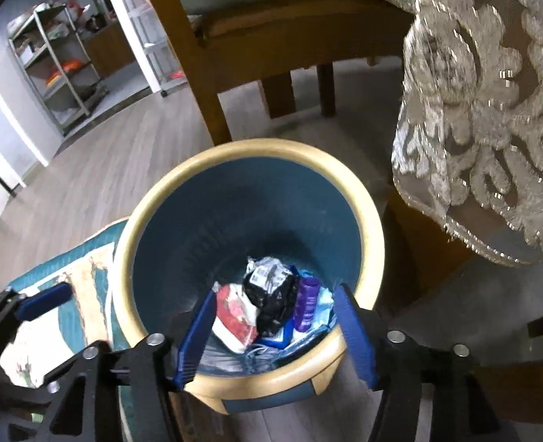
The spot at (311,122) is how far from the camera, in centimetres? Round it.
71 centimetres
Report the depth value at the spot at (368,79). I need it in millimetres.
851 millimetres
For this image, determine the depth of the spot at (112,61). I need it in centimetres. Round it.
208 centimetres
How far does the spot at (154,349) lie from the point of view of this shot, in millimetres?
67 millimetres
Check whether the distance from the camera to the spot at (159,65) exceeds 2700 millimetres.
no
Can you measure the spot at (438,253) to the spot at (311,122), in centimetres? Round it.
66 centimetres
